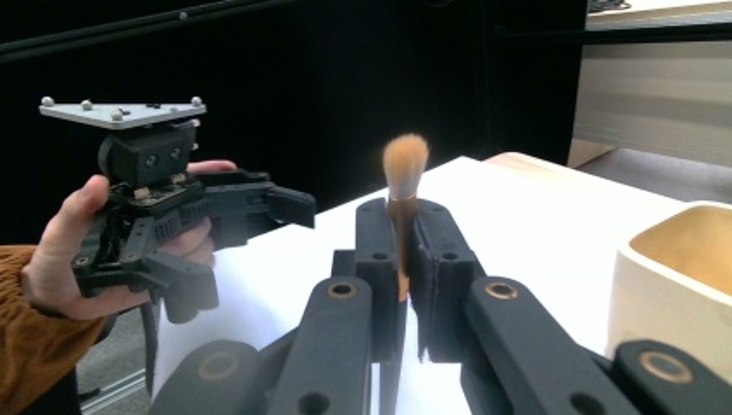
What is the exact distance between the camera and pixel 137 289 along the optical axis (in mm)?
191

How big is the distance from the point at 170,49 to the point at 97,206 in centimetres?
98.1

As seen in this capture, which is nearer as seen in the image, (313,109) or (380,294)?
(380,294)

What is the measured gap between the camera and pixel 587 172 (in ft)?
5.850

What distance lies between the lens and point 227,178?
278 mm

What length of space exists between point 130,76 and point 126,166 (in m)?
0.982

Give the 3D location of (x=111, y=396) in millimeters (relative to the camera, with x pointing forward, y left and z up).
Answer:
(1304, 890, -667)

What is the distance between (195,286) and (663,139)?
64.09 inches

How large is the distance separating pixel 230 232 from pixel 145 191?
63 millimetres

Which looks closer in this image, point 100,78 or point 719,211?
point 719,211

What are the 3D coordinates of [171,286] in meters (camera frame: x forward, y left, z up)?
(0.179, 0.093, -0.038)

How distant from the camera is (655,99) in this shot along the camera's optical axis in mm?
1292

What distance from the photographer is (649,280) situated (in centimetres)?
19.3

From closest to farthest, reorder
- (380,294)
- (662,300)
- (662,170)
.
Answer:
(380,294)
(662,300)
(662,170)

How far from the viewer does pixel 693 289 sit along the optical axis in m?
0.174

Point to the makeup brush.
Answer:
(403,185)

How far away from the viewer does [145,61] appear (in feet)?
3.320

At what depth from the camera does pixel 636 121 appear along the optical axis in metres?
1.376
